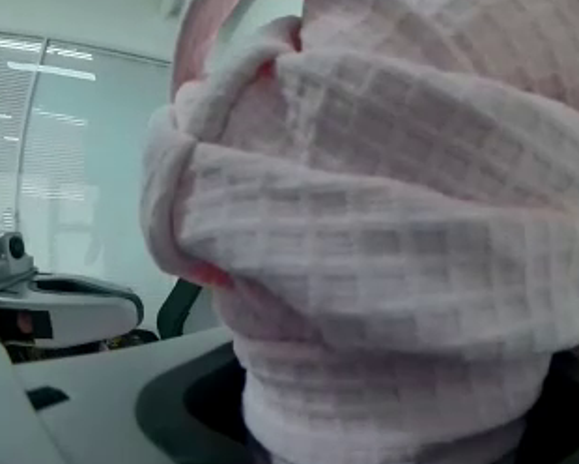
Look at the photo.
> So how far away from us is the spot at pixel (421, 49) in this picture in centimetres? No need to be exact. Leave out the unit.
5
> Point to the pink cloth, then give the depth in centimetres. (Use "none" if it's out of view.)
(400, 259), 5cm
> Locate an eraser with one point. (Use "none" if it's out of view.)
none
